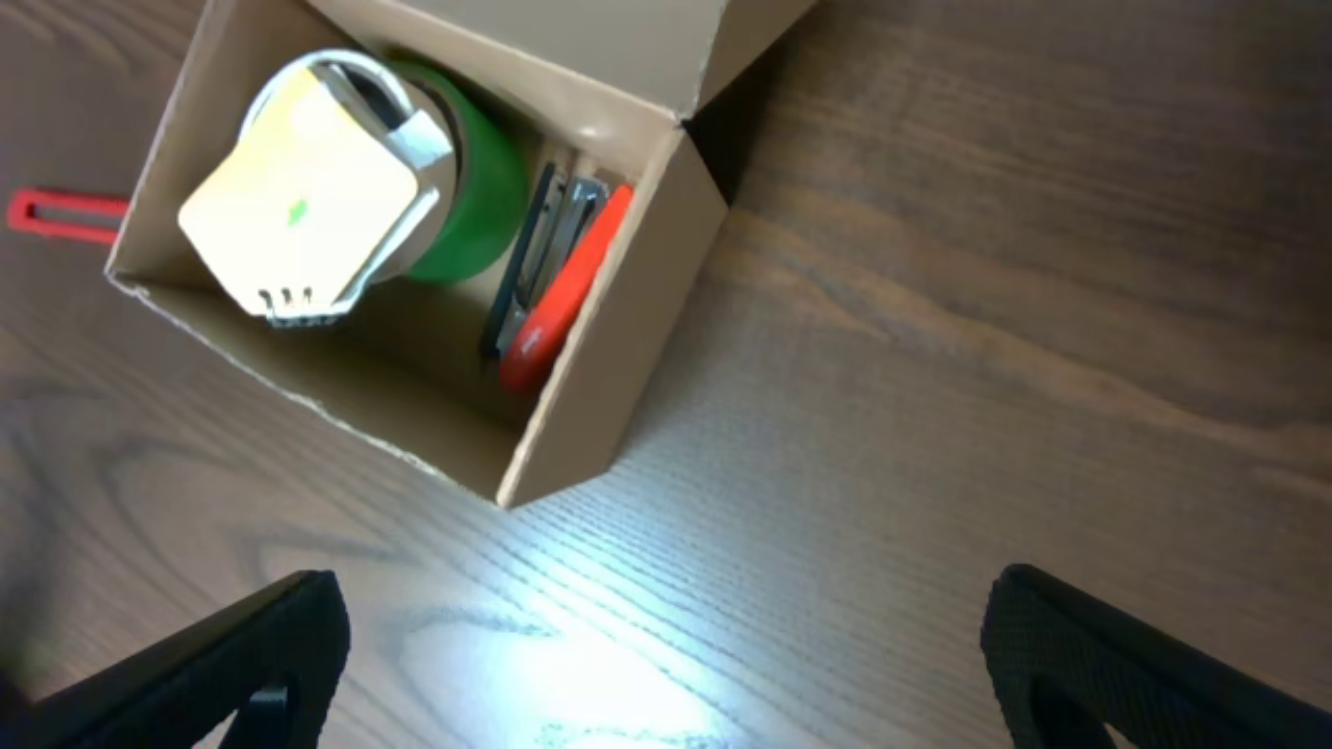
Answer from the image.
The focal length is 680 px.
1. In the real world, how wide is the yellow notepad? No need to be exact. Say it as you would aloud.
Seven centimetres
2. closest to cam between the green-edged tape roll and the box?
The box
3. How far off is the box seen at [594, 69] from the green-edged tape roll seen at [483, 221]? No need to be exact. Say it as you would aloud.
Ten centimetres
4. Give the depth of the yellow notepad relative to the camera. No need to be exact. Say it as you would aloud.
Twenty-two centimetres
